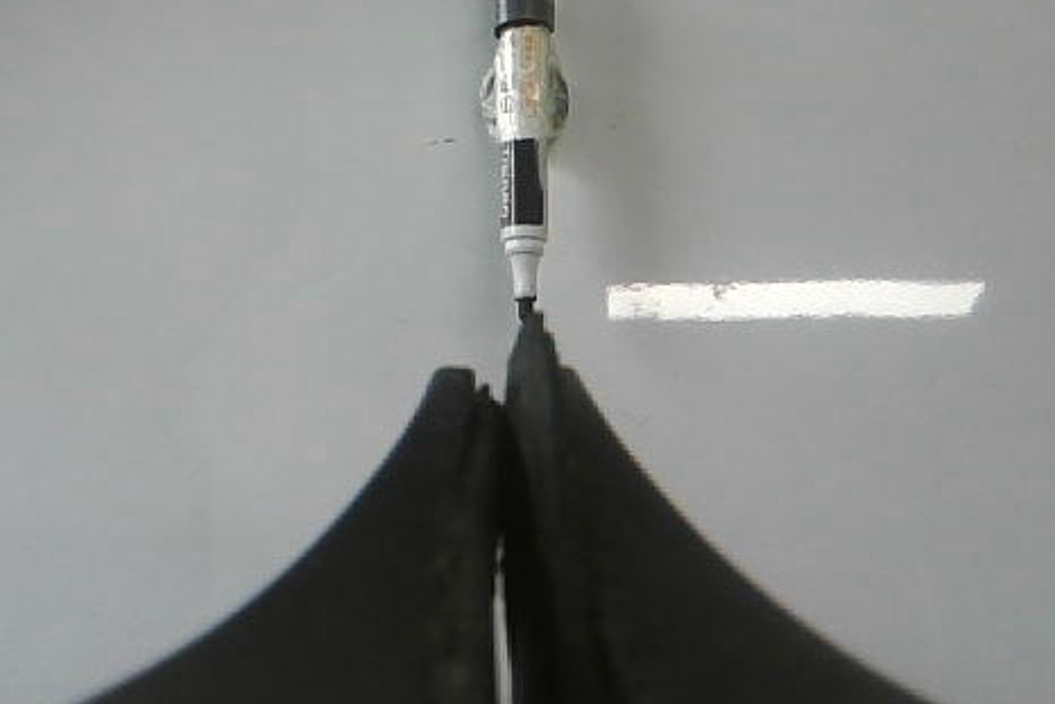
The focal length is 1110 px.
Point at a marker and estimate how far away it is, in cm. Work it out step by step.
Pixel: (524, 91)
Edge pixels: (485, 116), (564, 116)
Size in the image = 564 - 485 = 79 px
Real size: about 2.7 cm
Distance from the camera = focal length * real size / size in the image = 1110 * 2.7 / 79 = 37.9 cm
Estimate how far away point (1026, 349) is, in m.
0.364
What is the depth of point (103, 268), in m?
0.374
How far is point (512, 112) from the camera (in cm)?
35.4
